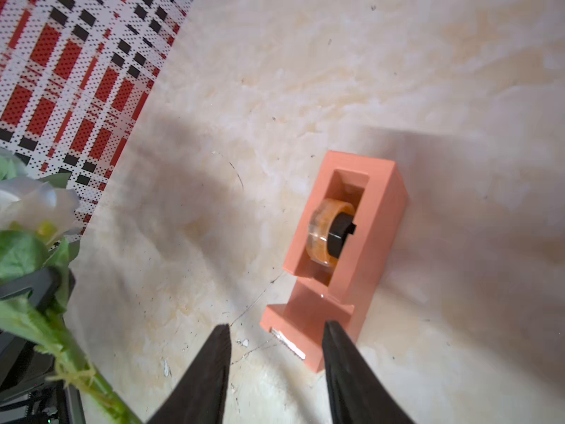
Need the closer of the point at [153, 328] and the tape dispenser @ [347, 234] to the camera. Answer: the tape dispenser @ [347, 234]
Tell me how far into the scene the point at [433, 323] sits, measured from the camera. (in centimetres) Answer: 15.2 cm
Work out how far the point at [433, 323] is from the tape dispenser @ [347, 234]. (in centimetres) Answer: 7.9 cm
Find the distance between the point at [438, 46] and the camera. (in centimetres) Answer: 19.8 cm
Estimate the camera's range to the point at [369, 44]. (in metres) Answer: 0.236 m
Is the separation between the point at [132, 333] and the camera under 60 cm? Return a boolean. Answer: true
